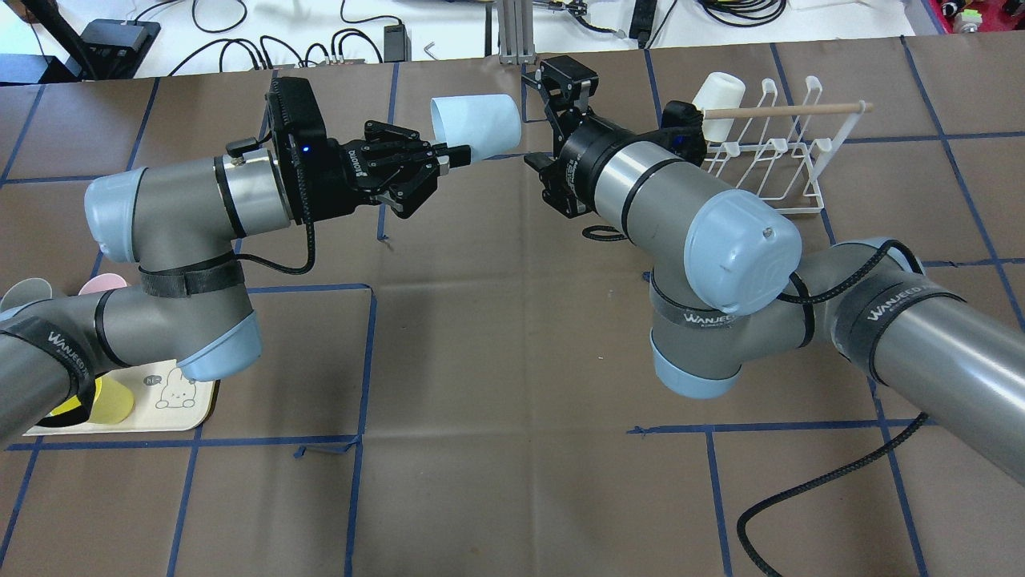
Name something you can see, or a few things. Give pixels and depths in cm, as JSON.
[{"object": "black power adapter", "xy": [396, 42], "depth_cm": 120.7}, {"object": "aluminium frame post", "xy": [516, 46], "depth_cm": 103.4}]
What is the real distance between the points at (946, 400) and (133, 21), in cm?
163.3
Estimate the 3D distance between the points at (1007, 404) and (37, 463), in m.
1.097
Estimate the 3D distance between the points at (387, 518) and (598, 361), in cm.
36.3
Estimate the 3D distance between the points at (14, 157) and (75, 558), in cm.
75.8
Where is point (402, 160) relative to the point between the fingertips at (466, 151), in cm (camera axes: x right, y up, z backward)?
-5.8, -1.9, 4.4
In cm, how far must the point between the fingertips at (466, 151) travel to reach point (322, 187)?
15.5
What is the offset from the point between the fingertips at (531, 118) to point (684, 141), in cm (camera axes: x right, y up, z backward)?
13.3, -5.2, 10.2
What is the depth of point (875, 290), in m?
0.411
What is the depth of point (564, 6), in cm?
122.3
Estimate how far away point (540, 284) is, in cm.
87.9
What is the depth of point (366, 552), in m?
0.735
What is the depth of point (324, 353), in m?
0.860
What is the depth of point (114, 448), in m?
0.808
